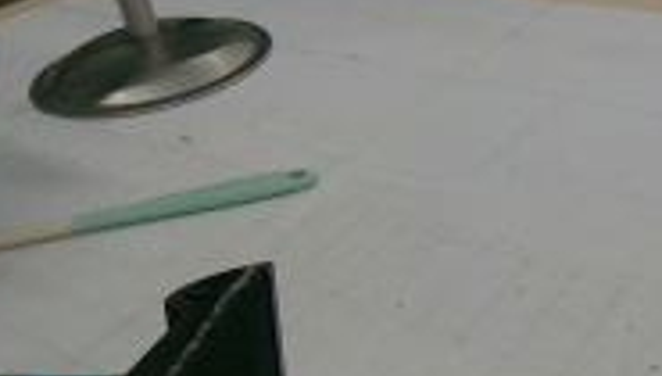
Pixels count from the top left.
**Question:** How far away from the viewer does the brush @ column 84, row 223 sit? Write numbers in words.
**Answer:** thirty-seven centimetres

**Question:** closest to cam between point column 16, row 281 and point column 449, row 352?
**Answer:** point column 449, row 352

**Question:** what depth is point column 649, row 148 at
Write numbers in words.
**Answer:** thirty-four centimetres

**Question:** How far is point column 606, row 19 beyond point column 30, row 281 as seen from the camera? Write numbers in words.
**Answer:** thirteen centimetres

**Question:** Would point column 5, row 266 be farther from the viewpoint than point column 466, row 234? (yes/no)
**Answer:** yes

